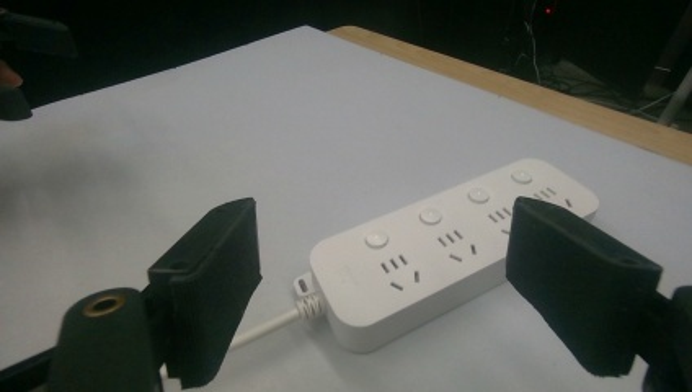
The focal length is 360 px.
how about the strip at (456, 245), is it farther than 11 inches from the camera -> no
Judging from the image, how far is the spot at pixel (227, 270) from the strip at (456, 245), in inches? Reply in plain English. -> They're about 6.7 inches apart.
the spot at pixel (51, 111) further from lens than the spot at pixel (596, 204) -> yes
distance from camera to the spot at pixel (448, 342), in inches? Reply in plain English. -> The depth is 8.1 inches.
